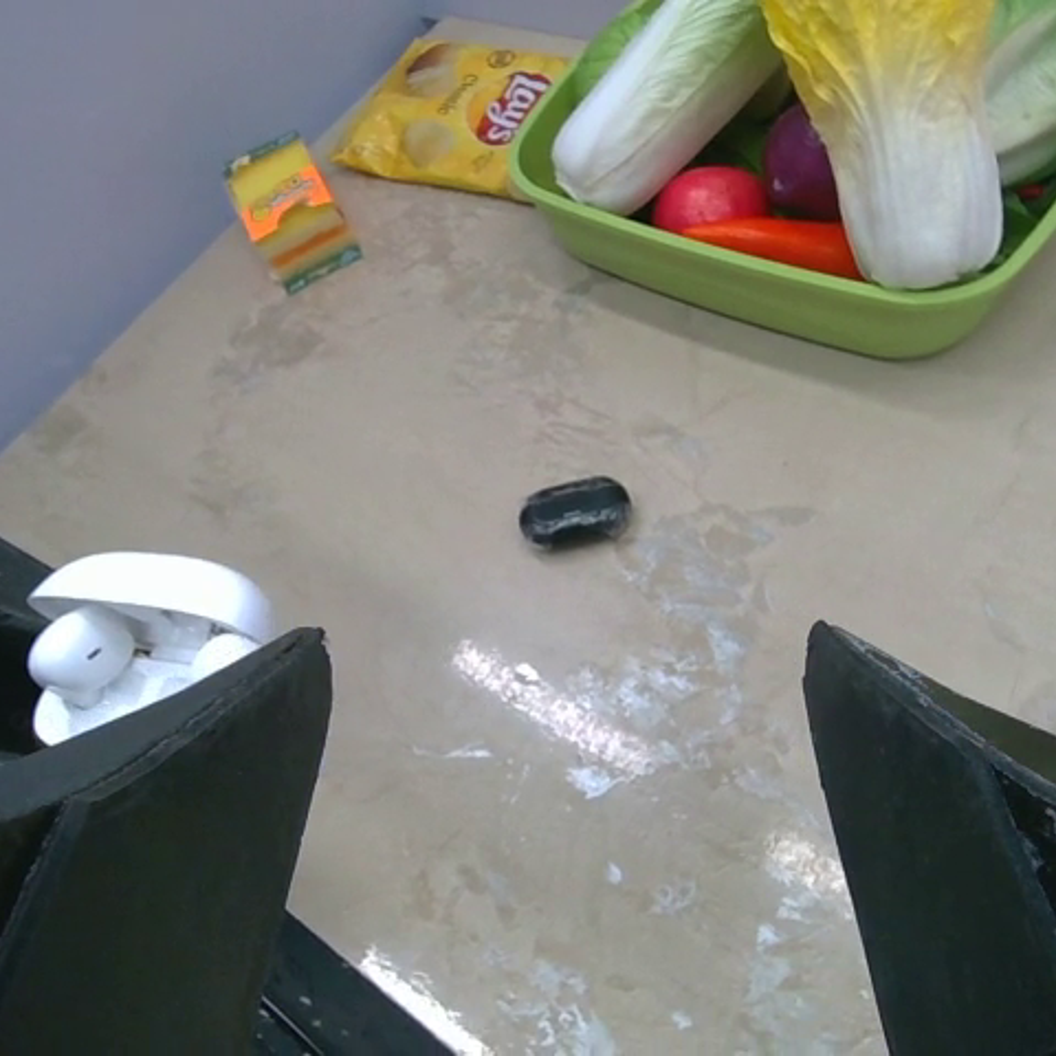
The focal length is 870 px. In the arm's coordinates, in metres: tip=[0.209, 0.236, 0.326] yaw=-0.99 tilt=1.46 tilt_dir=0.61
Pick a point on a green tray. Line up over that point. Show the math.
Green tray: pixel (841, 331)
Spot straight below the gripper: (718, 934)
Offset right in the picture ≈ 0.107 m
Offset up in the picture ≈ 0.328 m
Picture right, in the arm's axes = (cos(yaw), sin(yaw)) = (cos(-0.99), sin(-0.99)) = (0.549, -0.836)
Picture up, in the arm's axes = (-sin(yaw), cos(yaw)) = (0.836, 0.549)
Move = offset right * picture right + offset up * picture up = 0.107 * (0.549, -0.836) + 0.328 * (0.836, 0.549) = (0.333, 0.091) m
New position = tip + move = (0.209, 0.236) + (0.333, 0.091) = (0.542, 0.327) m
Length of the move = sqrt(0.333^2 + 0.091^2) = 0.345 m
Already lined up (within 0.02 m)? 0.345 >= 0.02, so no
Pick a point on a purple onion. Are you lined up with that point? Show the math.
Purple onion: pixel (801, 159)
Spot straight below the gripper: (718, 934)
Offset right in the picture ≈ 0.093 m
Offset up in the picture ≈ 0.393 m
Picture right, in the arm's axes = (cos(yaw), sin(yaw)) = (cos(-0.99), sin(-0.99)) = (0.549, -0.836)
Picture up, in the arm's axes = (-sin(yaw), cos(yaw)) = (0.836, 0.549)
Move = offset right * picture right + offset up * picture up = 0.093 * (0.549, -0.836) + 0.393 * (0.836, 0.549) = (0.380, 0.138) m
New position = tip + move = (0.209, 0.236) + (0.380, 0.138) = (0.589, 0.374) m
Length of the move = sqrt(0.380^2 + 0.138^2) = 0.404 m
Lined up (within 0.02 m)? 0.404 >= 0.02, so no
